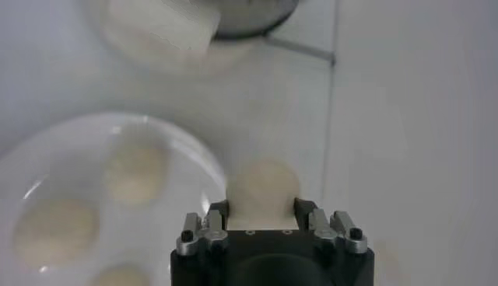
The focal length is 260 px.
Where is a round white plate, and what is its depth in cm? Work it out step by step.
Position in the image: (52, 168)
Endpoints: (112, 113), (112, 266)
Apparent span = 266 − 113 = 153 px
True span ≈ 19.5 cm
Depth = focal length × true span / apparent span = 260 × 19.5 / 153 = 33.1 cm
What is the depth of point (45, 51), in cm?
31.2
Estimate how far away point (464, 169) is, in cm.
48.0
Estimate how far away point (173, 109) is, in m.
0.375
